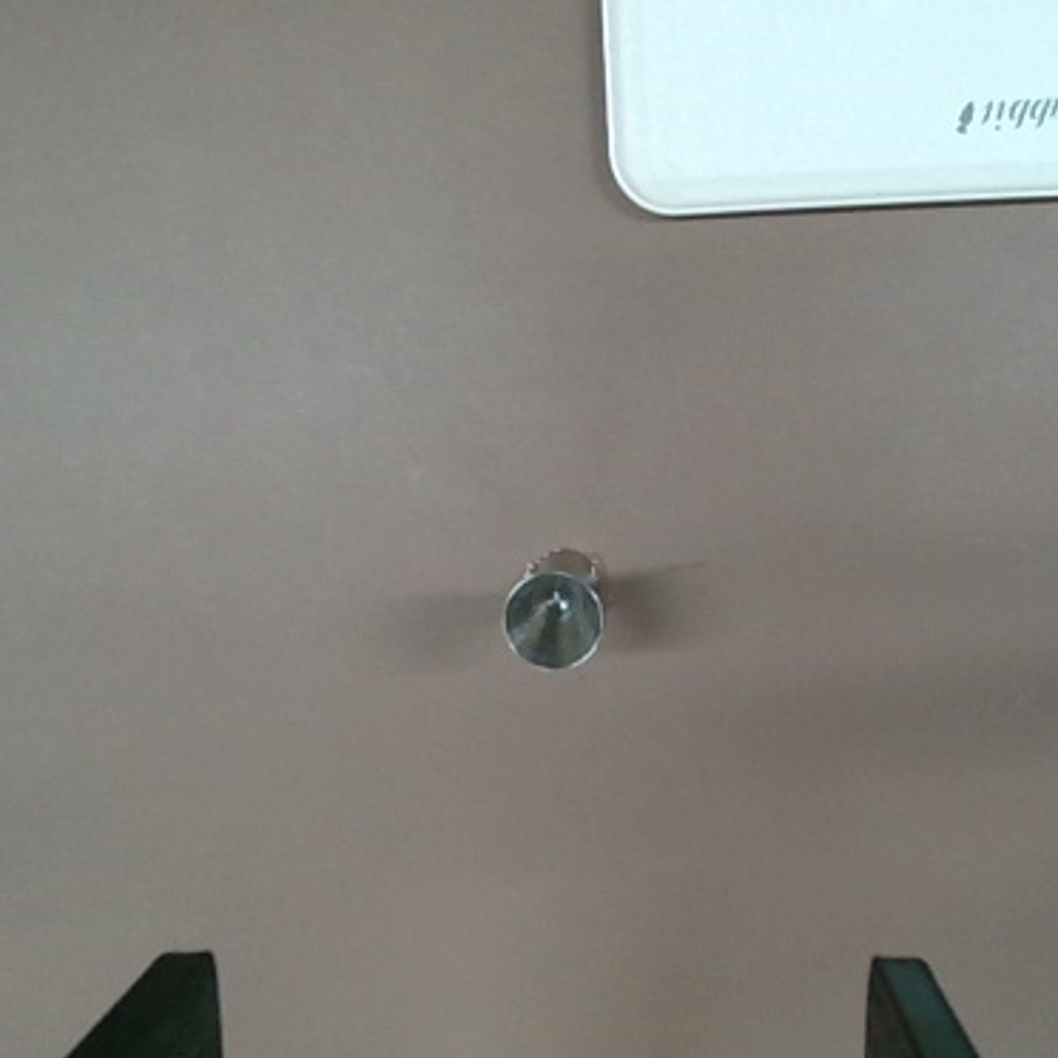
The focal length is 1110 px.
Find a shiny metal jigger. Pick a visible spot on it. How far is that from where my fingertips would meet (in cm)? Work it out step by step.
Where the fingertips would meet: at (542, 1023), depth: about 16.4 cm
Shiny metal jigger: at (556, 601), depth: about 60.0 cm
Forward = object depth - fingertip depth = 60.0 - 16.4 = 43.6 cm
Right of the fingertips: about -2.0 cm
Down from the fingertips: about -6.5 cm
Total distance = sqrt(forward^2 + right^2 + down^2) = sqrt(43.6^2 + (-2.0)^2 + (-6.5)^2) = 44.1 cm
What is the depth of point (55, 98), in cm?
59.2
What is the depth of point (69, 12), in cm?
58.6
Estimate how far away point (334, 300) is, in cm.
61.0
